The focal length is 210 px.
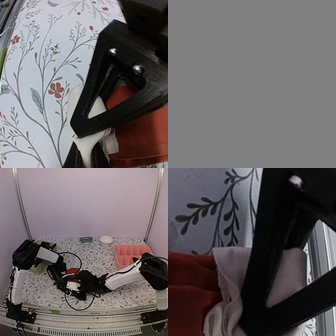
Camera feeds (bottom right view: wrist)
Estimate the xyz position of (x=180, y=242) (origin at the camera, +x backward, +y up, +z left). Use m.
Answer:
(-0.085, 0.004, 0.030)

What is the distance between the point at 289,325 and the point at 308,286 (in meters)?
0.017

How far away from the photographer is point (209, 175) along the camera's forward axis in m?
0.102

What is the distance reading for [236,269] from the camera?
0.088 meters

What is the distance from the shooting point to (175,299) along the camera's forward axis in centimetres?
7.1

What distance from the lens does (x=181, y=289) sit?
7.3 centimetres

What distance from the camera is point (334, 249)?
22.8 centimetres

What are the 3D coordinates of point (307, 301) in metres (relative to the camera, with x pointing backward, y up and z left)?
(-0.066, -0.016, -0.018)

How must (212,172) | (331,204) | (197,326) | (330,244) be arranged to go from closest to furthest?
1. (331,204)
2. (197,326)
3. (212,172)
4. (330,244)

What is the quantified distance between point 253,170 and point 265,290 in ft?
0.280

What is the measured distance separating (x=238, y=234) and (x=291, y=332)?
0.057 meters

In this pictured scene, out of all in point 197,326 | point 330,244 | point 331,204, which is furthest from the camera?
point 330,244

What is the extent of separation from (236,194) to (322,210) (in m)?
0.060

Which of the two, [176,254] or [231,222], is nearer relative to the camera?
[176,254]

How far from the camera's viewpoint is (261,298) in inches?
3.22

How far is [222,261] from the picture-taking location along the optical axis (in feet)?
0.290

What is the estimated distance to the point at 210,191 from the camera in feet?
0.332

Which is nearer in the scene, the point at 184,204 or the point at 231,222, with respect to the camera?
the point at 184,204

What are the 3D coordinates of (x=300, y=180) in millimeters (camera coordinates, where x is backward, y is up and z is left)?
(-65, 23, -16)

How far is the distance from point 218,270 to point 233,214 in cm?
3.7

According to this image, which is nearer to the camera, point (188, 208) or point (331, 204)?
point (331, 204)

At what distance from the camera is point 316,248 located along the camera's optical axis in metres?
0.214
